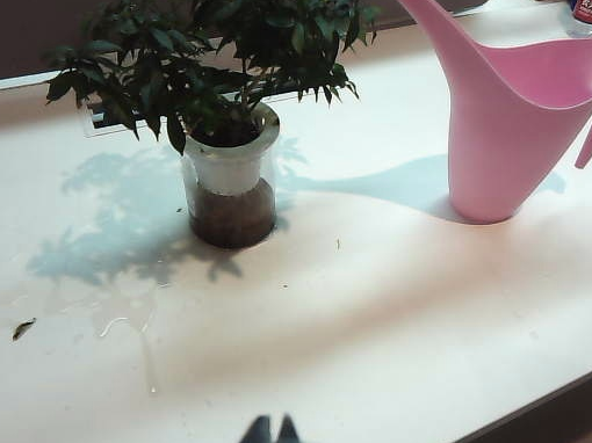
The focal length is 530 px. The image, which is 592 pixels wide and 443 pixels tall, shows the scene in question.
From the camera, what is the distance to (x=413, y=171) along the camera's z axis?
723 millimetres

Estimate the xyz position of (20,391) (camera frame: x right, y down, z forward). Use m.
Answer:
(-0.246, 0.152, 0.487)

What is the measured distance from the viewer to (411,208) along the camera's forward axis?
2.203 ft

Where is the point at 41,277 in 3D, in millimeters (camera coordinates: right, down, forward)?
(-269, 60, 577)

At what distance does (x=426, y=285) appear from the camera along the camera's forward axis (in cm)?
58.5

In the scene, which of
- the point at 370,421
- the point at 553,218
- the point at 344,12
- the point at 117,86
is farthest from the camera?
the point at 553,218

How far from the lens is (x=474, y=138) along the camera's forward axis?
556 mm

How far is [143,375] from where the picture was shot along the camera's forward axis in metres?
0.501

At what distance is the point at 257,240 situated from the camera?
61.8 centimetres

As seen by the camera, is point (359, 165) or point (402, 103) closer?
point (359, 165)

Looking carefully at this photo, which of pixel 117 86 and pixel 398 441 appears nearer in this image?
pixel 117 86

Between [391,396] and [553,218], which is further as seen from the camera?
[553,218]

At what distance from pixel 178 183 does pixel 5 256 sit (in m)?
0.208

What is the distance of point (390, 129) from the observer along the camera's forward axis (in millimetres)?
790

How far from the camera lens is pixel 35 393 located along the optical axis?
0.487m

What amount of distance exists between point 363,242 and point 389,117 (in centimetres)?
27.2

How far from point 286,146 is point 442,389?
0.400 m

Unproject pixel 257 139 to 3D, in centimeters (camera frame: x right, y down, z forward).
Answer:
(-3.9, -8.2, 53.3)

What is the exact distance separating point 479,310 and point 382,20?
64.7cm

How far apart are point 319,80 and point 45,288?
1.166ft

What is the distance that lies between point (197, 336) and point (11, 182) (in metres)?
0.336

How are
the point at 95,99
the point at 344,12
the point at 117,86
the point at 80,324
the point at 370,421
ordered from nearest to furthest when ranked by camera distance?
1. the point at 117,86
2. the point at 344,12
3. the point at 370,421
4. the point at 80,324
5. the point at 95,99

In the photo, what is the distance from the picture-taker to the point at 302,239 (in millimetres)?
627
